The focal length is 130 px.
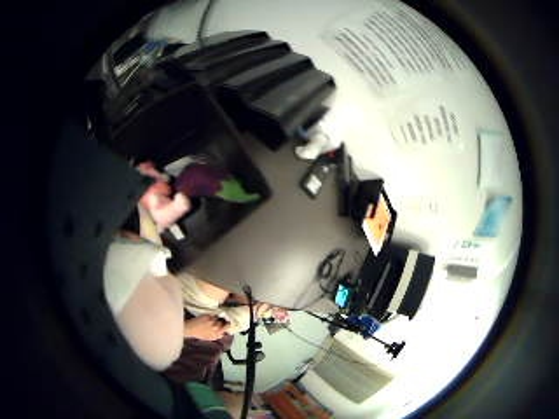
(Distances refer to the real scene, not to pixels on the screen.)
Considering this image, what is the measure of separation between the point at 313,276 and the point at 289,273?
13.5 centimetres

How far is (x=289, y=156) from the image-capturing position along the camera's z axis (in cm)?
48.2

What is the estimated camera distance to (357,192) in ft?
2.115

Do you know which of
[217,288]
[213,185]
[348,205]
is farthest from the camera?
[348,205]

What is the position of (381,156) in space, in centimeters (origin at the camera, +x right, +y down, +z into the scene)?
(42.8, -20.1, 47.4)

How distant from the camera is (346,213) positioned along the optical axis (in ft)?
1.947

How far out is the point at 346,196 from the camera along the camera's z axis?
0.602 meters

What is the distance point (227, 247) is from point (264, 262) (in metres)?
0.138

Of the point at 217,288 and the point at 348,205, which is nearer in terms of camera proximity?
the point at 217,288

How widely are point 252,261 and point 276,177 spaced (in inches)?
11.53

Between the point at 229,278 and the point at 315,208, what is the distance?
407 millimetres

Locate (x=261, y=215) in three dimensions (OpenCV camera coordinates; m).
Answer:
(-0.073, 0.044, 0.421)

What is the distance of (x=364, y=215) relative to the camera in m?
0.540

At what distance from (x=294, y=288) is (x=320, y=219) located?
311 mm

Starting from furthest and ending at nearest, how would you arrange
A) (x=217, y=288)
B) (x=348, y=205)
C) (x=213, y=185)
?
(x=348, y=205), (x=217, y=288), (x=213, y=185)

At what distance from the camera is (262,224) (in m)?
0.424

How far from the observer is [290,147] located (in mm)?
489

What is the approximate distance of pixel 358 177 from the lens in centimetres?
66.7

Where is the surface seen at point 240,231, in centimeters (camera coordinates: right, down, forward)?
(-13.3, 9.0, 38.6)

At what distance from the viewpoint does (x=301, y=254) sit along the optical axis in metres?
0.494

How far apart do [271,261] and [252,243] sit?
3.88 inches

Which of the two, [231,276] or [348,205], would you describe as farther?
[348,205]

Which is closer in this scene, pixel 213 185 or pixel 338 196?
pixel 213 185
